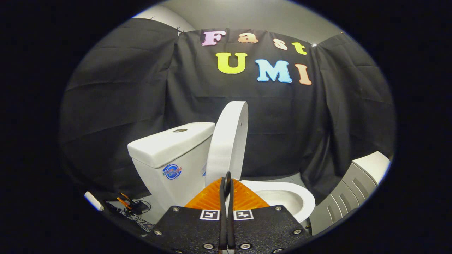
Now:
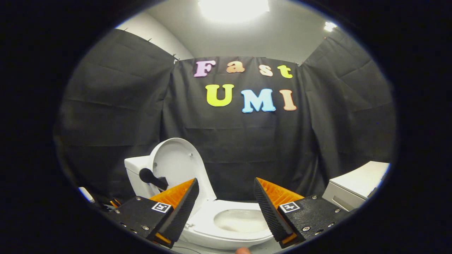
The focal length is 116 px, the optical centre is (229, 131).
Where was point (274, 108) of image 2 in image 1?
[290, 80]
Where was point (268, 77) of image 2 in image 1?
[283, 51]
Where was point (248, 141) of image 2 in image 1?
[263, 112]
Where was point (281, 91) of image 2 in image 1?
[296, 65]
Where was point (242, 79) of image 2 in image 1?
[256, 49]
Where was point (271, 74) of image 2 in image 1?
[286, 48]
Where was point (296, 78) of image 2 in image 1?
[311, 56]
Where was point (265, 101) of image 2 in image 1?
[281, 72]
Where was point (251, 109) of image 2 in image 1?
[267, 78]
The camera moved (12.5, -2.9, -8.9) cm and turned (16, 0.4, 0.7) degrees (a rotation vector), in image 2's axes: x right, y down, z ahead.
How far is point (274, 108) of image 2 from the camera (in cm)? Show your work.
Same point in image 1: (290, 80)
Lens distortion: too large to triangulate
Depth by eye: about 125.6 cm
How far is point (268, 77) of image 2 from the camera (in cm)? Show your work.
Same point in image 1: (283, 51)
Lens distortion: too large to triangulate
Depth by eye: about 137.3 cm
